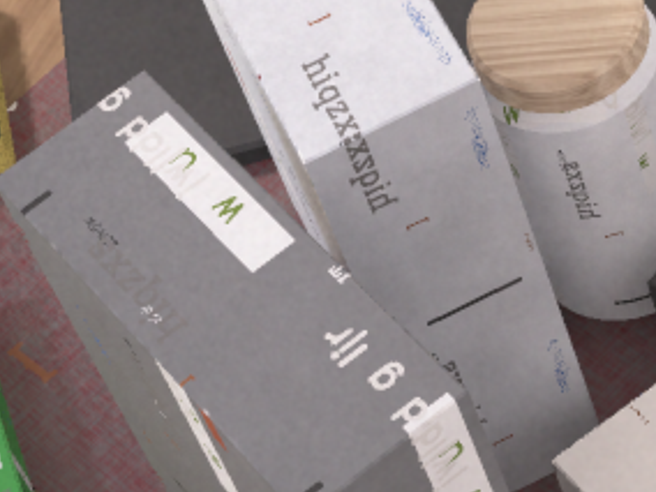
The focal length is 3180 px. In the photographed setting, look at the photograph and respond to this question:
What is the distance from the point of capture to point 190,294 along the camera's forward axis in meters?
0.92

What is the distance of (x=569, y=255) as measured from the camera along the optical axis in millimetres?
1097

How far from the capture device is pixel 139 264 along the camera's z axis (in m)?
0.93

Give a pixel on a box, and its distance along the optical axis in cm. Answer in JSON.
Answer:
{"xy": [299, 428], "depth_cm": 88.0}

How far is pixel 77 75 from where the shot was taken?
125.1cm

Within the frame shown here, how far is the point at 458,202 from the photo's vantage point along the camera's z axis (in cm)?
97.9

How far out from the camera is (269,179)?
121.1 centimetres

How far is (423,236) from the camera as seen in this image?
0.98 meters
